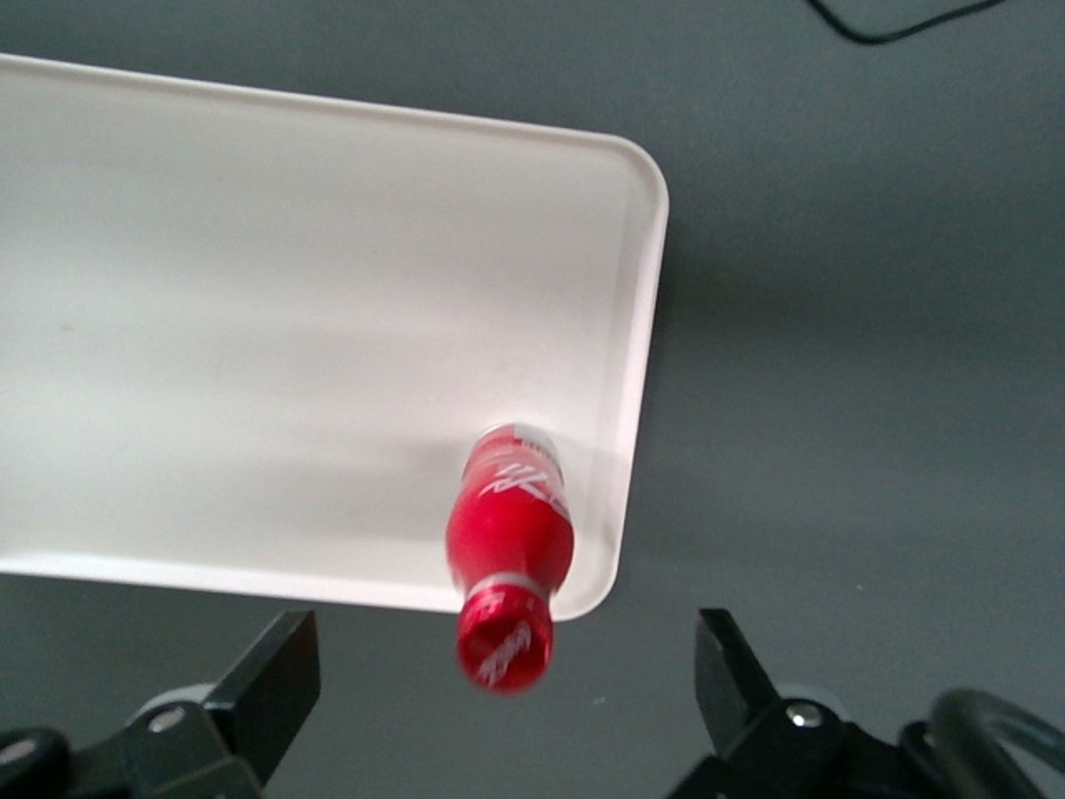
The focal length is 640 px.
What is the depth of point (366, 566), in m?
0.35
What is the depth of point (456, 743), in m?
0.38
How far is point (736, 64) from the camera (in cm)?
30.8
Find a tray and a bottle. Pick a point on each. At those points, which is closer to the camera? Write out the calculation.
Tray: pixel (252, 333), depth ≈ 32.4 cm
Bottle: pixel (508, 556), depth ≈ 19.3 cm
Depths: 19.3 < 32.4
Closer to the camera: bottle
